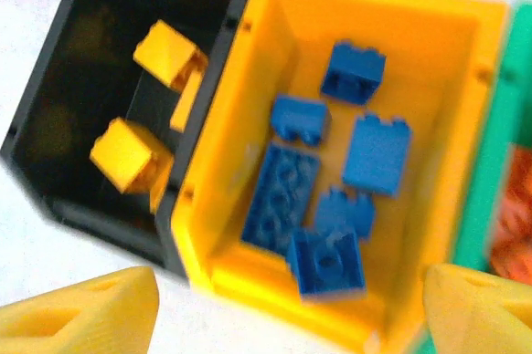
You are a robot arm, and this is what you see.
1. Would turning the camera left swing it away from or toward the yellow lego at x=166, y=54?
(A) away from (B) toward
(B) toward
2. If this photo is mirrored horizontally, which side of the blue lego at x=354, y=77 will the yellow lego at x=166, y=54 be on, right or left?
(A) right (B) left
(A) right
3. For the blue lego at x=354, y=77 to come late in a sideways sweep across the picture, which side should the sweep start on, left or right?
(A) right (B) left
(B) left
